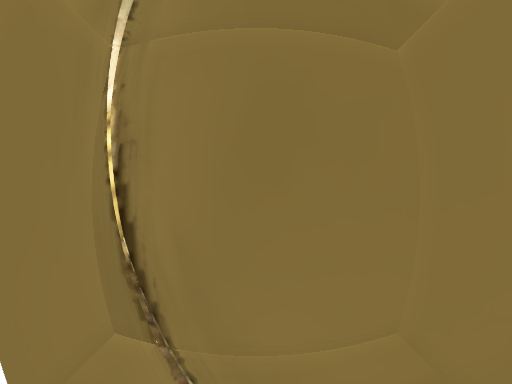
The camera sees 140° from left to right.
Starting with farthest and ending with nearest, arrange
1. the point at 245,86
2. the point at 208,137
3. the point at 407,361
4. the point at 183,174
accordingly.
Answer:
the point at 183,174, the point at 208,137, the point at 245,86, the point at 407,361

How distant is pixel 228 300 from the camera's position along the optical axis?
0.156 m

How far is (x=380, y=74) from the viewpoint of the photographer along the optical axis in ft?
0.165

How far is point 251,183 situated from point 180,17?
209 millimetres

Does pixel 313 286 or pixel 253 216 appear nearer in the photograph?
pixel 313 286

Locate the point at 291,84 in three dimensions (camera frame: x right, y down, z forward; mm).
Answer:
(15, -45, 78)

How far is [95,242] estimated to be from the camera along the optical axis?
2.89 inches

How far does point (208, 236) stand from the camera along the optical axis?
0.161 m

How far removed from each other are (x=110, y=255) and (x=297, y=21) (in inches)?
7.81

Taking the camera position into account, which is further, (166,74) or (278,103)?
(166,74)

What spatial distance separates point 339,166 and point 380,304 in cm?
5.4

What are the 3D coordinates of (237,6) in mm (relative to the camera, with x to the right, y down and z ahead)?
(-11, -115, 93)

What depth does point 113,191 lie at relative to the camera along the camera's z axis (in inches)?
137.21

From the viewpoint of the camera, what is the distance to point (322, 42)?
2.45 inches

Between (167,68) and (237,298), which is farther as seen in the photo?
(167,68)

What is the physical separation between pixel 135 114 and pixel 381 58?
48.7 centimetres

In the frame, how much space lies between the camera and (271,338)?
0.387 feet

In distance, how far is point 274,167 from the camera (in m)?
0.094

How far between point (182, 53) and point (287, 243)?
0.620 ft

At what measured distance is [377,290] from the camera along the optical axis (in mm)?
61

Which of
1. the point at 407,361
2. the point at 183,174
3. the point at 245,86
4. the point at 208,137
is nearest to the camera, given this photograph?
the point at 407,361

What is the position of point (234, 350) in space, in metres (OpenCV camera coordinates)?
(-0.022, 0.166, 0.174)

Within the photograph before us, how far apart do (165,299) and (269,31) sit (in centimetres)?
58.5
